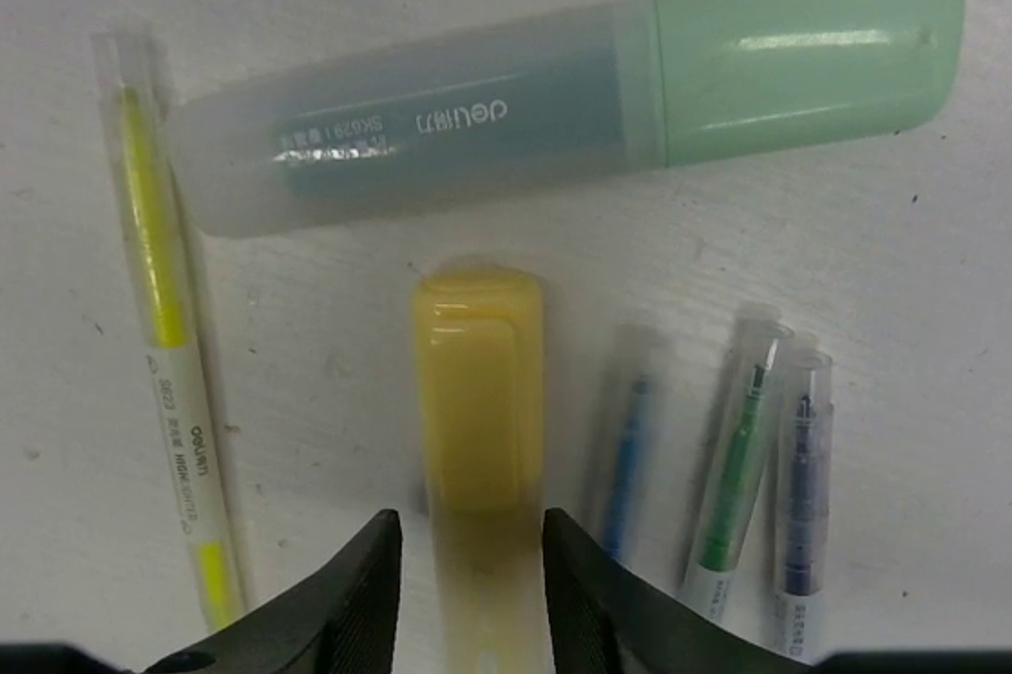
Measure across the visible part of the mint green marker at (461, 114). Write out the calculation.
Actual size: about 12.2 cm
Edges: (176, 163), (962, 31)
Size in the image = sqrt((962 - 176)^2 + (163 - 31)^2) = 797 px
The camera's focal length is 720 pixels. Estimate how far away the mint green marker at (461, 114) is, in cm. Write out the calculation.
Depth = focal length * actual size / size in the image = 720 * 12.2 / 797 = 11.0 cm
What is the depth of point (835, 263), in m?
0.124
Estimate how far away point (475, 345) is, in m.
0.120
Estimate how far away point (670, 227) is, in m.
0.123
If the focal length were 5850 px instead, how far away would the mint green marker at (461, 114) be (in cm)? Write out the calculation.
Depth = focal length * actual size / size in the image = 5850 * 12.2 / 797 = 89.5 cm
